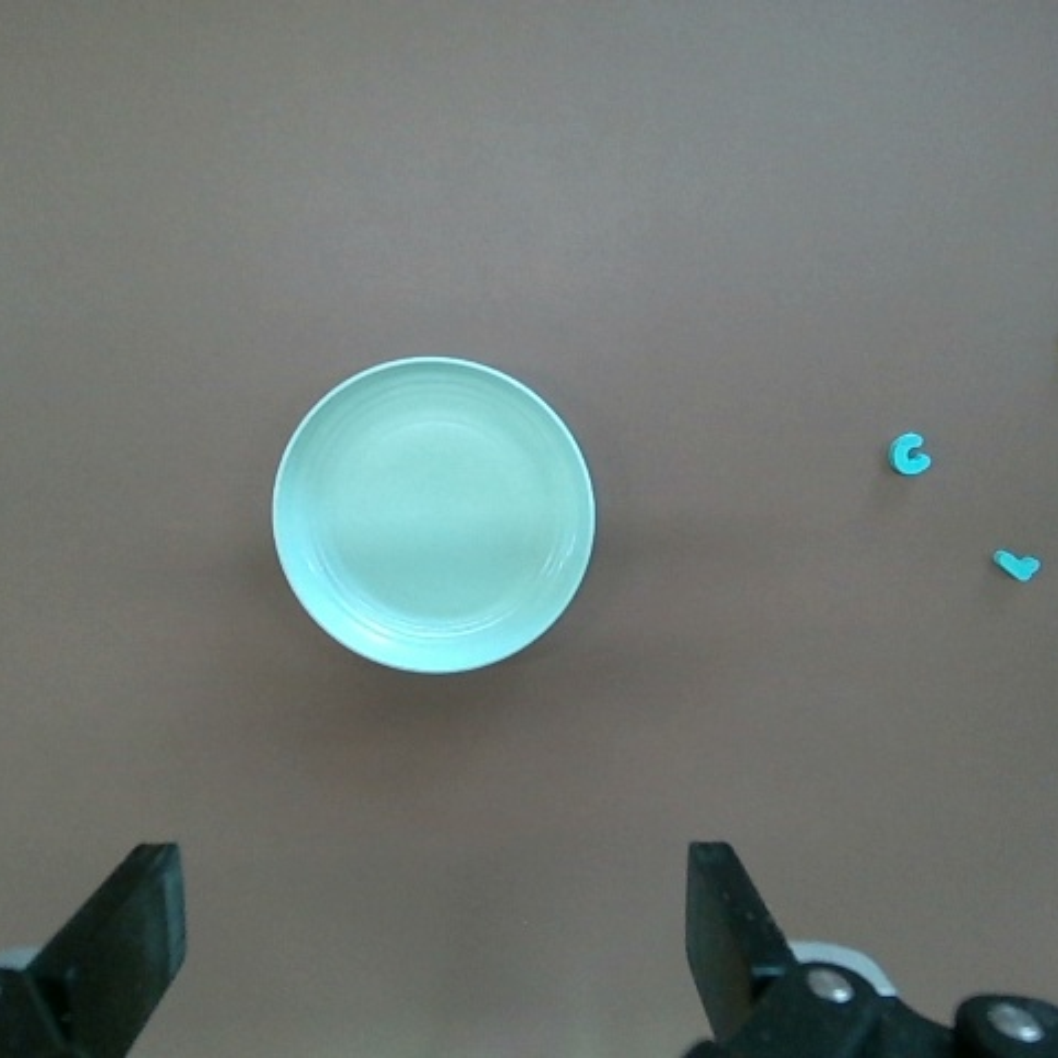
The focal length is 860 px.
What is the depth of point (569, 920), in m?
0.608
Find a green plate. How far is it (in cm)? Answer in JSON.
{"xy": [433, 490], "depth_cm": 54.0}
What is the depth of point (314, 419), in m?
0.511
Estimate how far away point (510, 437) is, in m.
0.530
